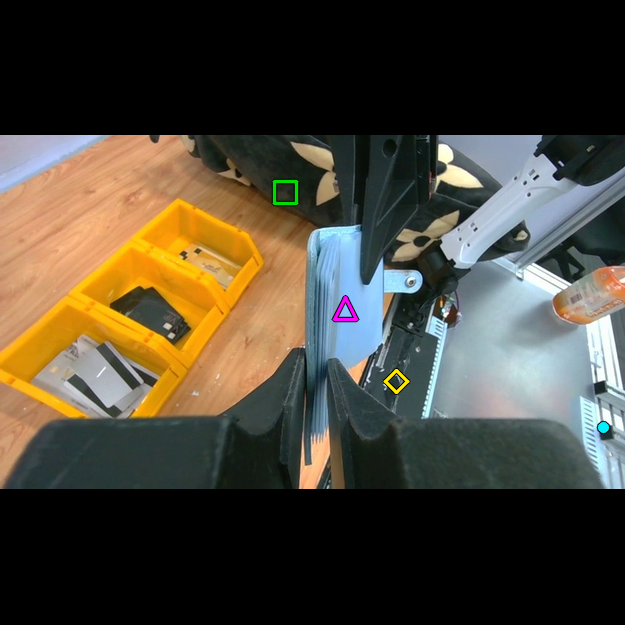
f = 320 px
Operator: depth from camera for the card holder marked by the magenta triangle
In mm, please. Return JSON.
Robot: {"value_mm": 191}
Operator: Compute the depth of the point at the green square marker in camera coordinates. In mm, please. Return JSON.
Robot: {"value_mm": 616}
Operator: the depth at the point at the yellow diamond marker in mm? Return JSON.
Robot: {"value_mm": 581}
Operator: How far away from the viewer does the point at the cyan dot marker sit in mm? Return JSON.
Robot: {"value_mm": 666}
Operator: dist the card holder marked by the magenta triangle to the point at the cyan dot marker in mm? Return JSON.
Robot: {"value_mm": 793}
